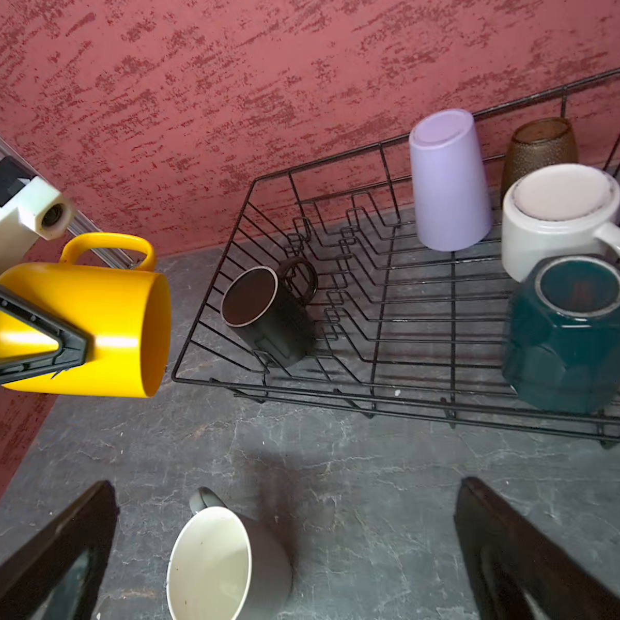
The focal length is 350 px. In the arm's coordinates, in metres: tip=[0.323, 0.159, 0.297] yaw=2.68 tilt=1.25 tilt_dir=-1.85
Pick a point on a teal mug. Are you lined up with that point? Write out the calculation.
Teal mug: pixel (569, 343)
Spot straight below the gripper: (445, 589)
Gap right in the image ≈ 0.129 m
Gap up in the image ≈ 0.105 m
Image right, in the arm's axes = (cos(yaw), sin(yaw)) = (cos(2.68), sin(2.68)) = (-0.895, 0.445)
Image up, in the arm's axes = (-sin(yaw), cos(yaw)) = (-0.445, -0.895)
Move = gap right · image right + gap up · image up = 0.129 · (-0.895, 0.445) + 0.105 · (-0.445, -0.895) = (-0.162, -0.037) m
Goal = tip + move = (0.323, 0.159) + (-0.162, -0.037) = (0.161, 0.122) m
Distance to move = √((-0.162)² + (-0.037)²) = 0.166 m
Lined up (within 0.02 m)? 0.166 ≥ 0.02, so no
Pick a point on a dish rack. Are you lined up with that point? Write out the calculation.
Dish rack: pixel (391, 316)
Spot straight below the gripper: (445, 589)
Gap right in the image ≈ 0.016 m, ignoring height (the point only appears left of the landing spot because of the viewpoint)
Gap up in the image ≈ 0.257 m
Image right, in the arm's axes = (cos(yaw), sin(yaw)) = (cos(2.68), sin(2.68)) = (-0.895, 0.445)
Image up, in the arm's axes = (-sin(yaw), cos(yaw)) = (-0.445, -0.895)
Move = gap right · image right + gap up · image up = 0.016 · (-0.895, 0.445) + 0.257 · (-0.445, -0.895) = (-0.129, -0.223) m
Goal = tip + move = (0.323, 0.159) + (-0.129, -0.223) = (0.194, -0.064) m
Distance to move = √((-0.129)² + (-0.223)²) = 0.258 m
Lined up (within 0.02 m)? 0.258 ≥ 0.02, so no
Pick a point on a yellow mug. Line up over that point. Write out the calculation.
Yellow mug: pixel (108, 316)
Spot straight below the gripper: (445, 589)
Gap right in the image ≈ -0.113 m
Gap up in the image ≈ 0.107 m
Image right, in the arm's axes = (cos(yaw), sin(yaw)) = (cos(2.68), sin(2.68)) = (-0.895, 0.445)
Image up, in the arm's axes = (-sin(yaw), cos(yaw)) = (-0.445, -0.895)
Move = gap right · image right + gap up · image up = -0.113 · (-0.895, 0.445) + 0.107 · (-0.445, -0.895) = (0.054, -0.146) m
Goal = tip + move = (0.323, 0.159) + (0.054, -0.146) = (0.377, 0.013) m
Distance to move = √(0.054² + (-0.146)²) = 0.156 m
Lined up already (within 0.02 m)? 0.156 ≥ 0.02, so no
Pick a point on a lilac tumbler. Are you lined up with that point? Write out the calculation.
Lilac tumbler: pixel (449, 182)
Spot straight below the gripper: (445, 589)
Gap right in the image ≈ 0.116 m
Gap up in the image ≈ 0.303 m
Image right, in the arm's axes = (cos(yaw), sin(yaw)) = (cos(2.68), sin(2.68)) = (-0.895, 0.445)
Image up, in the arm's axes = (-sin(yaw), cos(yaw)) = (-0.445, -0.895)
Move = gap right · image right + gap up · image up = 0.116 · (-0.895, 0.445) + 0.303 · (-0.445, -0.895) = (-0.239, -0.220) m
Goal = tip + move = (0.323, 0.159) + (-0.239, -0.220) = (0.084, -0.061) m
Distance to move = √((-0.239)² + (-0.220)²) = 0.325 m
Lined up (within 0.02 m)? 0.325 ≥ 0.02, so no
